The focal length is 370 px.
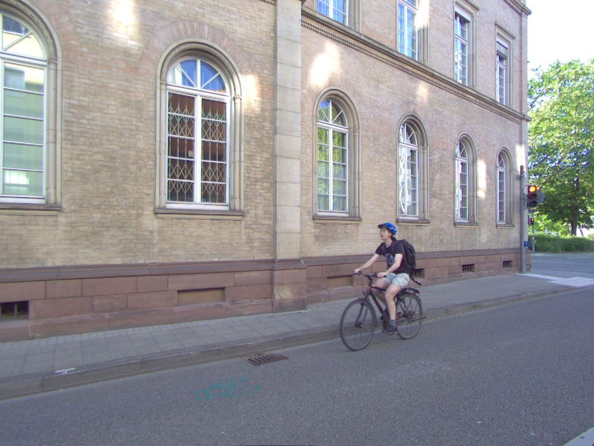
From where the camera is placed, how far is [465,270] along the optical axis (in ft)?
39.9

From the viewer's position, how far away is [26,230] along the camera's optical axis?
4.91 metres

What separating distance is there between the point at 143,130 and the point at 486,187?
11.9 m

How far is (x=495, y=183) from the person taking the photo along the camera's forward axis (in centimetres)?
1438

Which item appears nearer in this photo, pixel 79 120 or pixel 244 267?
pixel 79 120

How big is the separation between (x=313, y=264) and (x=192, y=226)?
2.84 m

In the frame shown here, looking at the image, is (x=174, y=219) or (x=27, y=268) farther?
(x=174, y=219)

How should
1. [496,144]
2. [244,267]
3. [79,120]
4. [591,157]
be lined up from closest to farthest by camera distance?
[79,120] → [244,267] → [496,144] → [591,157]

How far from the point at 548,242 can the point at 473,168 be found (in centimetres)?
2461

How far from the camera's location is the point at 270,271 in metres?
6.76

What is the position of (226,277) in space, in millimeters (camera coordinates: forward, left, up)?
(6345, 1239, -918)

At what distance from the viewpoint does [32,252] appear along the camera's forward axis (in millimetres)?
4953

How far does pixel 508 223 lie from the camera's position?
14503 millimetres

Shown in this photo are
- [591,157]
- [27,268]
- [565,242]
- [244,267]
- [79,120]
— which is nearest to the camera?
[27,268]

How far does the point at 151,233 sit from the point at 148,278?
0.68m

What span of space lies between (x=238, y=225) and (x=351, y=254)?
3240 mm

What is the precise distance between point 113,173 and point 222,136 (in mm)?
2095

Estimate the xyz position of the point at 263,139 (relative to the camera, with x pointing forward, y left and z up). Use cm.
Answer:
(686, 64, 150)

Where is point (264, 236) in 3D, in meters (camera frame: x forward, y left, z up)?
(6.88, 0.61, -0.24)

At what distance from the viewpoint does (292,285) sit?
273 inches

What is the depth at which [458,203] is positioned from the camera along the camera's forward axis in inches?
512

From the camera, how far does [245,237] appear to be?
21.8ft
